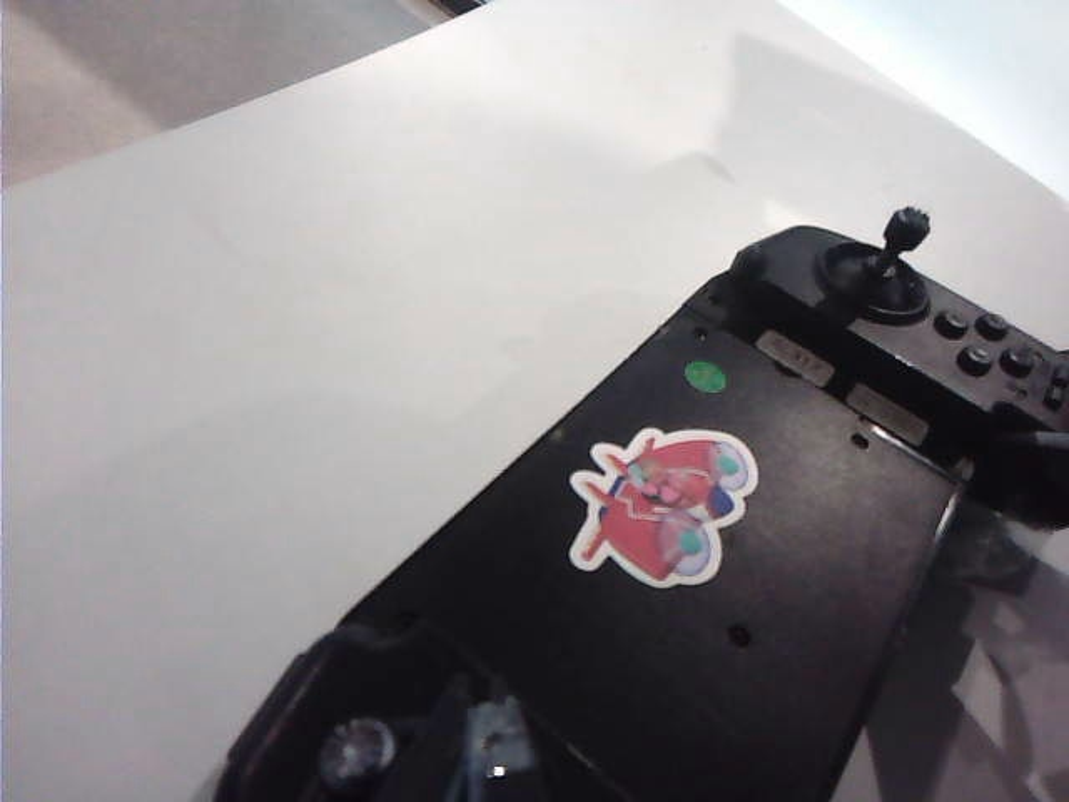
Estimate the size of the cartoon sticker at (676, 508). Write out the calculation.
Real size ~ 3.4 cm
Edges: (587, 506), (746, 510)
Size in pixels = sqrt((746 - 587)**2 + (510 - 506)**2) = 159 px
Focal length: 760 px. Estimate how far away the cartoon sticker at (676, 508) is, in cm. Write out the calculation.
Distance = focal length * real size / size in pixels = 760 * 3.4 / 159 = 16.3 cm
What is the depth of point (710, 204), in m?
0.27
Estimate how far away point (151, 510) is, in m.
0.15
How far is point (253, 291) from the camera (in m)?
0.19
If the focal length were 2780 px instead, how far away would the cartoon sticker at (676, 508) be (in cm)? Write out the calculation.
Distance = focal length * real size / size in pixels = 2780 * 3.4 / 159 = 59.4 cm
